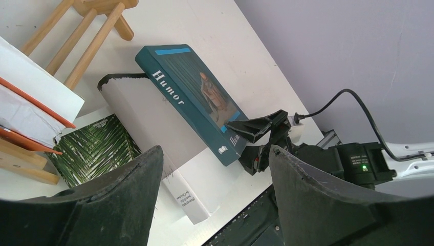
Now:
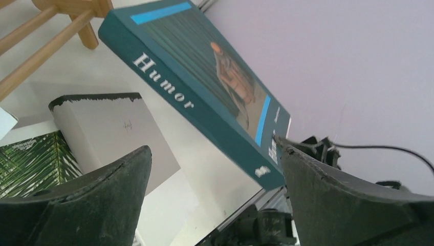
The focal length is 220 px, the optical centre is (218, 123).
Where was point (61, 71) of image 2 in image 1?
[110, 63]
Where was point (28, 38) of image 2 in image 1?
[80, 42]
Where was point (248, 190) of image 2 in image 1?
hidden
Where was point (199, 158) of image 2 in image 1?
hidden
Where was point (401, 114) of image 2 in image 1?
out of view
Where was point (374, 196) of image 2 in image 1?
on the gripper
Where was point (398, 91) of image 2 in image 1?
out of view
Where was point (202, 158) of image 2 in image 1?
hidden
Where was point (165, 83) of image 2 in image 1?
moved
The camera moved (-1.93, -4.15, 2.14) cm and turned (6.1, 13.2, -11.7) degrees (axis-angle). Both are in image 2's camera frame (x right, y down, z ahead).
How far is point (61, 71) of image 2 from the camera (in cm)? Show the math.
Same point in image 1: (110, 63)
Lens distortion: small
With the camera's turn undone = (110, 63) rotated by (-6.1, -13.2, 11.7) degrees = (58, 52)
Parallax in y = 52 - 71 = -19 px
Pixels from centre = 52 - 123 = -71 px
Depth = (focal length × move down - pixels from centre × move ahead) / parallax = (220 × (-4.15) - (-71) × 2.14) / (-19) = (-913 - (-151.94)) / (-19) = -761.06 / (-19) = 40.1 cm
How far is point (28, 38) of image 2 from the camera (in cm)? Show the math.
Same point in image 1: (80, 42)
Lens distortion: small
With the camera's turn undone = (80, 42) rotated by (-6.1, -13.2, 11.7) degrees = (27, 20)
Parallax in y = 20 - 38 = -18 px
Pixels from centre = 20 - 123 = -103 px
Depth = (focal length × move down - pixels from centre × move ahead) / parallax = (220 × (-4.15) - (-103) × 2.14) / (-18) = (-913 - (-220.42)) / (-18) = -692.58 / (-18) = 38.5 cm
